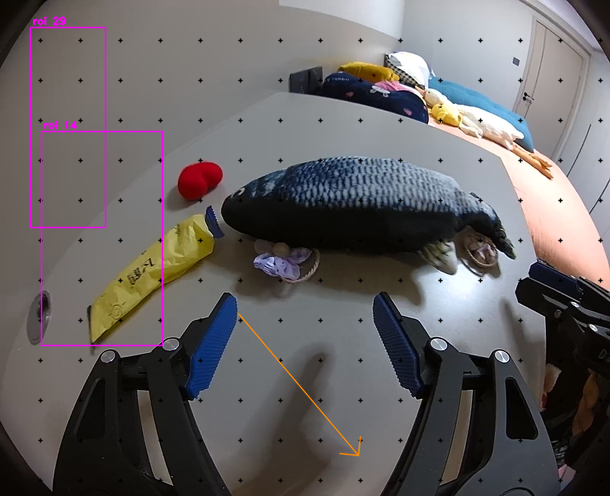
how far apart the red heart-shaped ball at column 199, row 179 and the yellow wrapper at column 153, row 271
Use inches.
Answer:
about 4.1 inches
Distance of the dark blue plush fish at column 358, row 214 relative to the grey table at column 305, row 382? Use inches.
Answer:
about 4.2 inches
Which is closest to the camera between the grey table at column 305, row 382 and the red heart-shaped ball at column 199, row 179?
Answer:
the grey table
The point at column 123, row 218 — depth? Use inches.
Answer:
about 7.9 inches
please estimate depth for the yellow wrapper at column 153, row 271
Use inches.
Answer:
about 5.4 inches
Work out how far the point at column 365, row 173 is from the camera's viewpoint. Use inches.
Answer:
about 5.9 inches
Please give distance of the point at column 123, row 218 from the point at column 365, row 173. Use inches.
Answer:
about 9.7 inches
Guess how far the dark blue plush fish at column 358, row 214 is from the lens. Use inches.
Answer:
about 5.7 inches
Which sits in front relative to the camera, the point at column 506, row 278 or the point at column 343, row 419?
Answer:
the point at column 343, row 419
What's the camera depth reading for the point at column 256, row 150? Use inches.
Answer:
about 10.9 inches
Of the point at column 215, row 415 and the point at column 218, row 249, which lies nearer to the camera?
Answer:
the point at column 215, row 415
